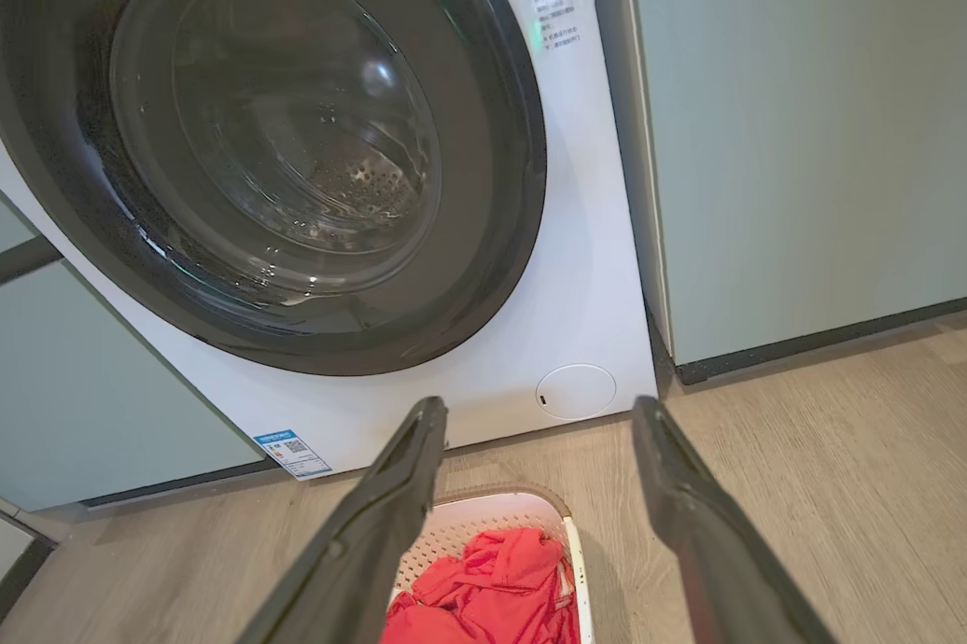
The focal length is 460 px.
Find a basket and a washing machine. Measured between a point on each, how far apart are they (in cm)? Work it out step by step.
Basket: at (503, 507), depth ~ 49.7 cm
Washing machine: at (313, 171), depth ~ 46.5 cm
Gap across the image ~ 40.0 cm
Depth gap = 49.7 - 46.5 = 3.2 cm
Straight-line distance = sqrt(gap across the image**2 + depth gap**2) = sqrt(40.0**2 + 3.2**2) = 40.1 cm
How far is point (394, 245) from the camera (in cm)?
50.5
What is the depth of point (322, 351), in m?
0.546
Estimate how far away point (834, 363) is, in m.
0.669
